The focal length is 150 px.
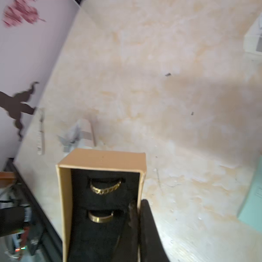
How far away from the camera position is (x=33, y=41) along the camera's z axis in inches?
23.87

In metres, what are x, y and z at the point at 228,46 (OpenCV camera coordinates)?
(0.173, -0.139, 0.244)

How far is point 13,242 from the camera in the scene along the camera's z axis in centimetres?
46.3

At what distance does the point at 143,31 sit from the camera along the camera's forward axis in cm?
37.4

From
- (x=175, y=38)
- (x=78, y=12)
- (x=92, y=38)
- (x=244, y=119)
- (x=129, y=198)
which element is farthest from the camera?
(x=78, y=12)

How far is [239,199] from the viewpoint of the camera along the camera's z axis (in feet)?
0.64

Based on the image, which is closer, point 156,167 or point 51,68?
point 156,167

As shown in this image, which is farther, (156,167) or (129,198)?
(156,167)

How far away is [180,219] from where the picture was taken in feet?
0.75

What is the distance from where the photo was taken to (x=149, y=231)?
7.3 cm

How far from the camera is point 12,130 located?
0.65 meters

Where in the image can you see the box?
(102, 159)

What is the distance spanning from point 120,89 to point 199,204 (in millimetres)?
285

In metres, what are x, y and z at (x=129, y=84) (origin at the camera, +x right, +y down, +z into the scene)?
(-0.003, -0.108, 0.359)

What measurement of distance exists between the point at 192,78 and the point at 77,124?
0.925ft

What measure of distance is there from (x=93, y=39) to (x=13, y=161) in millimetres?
565

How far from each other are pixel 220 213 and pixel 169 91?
208 mm

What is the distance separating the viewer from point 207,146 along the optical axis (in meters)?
0.23
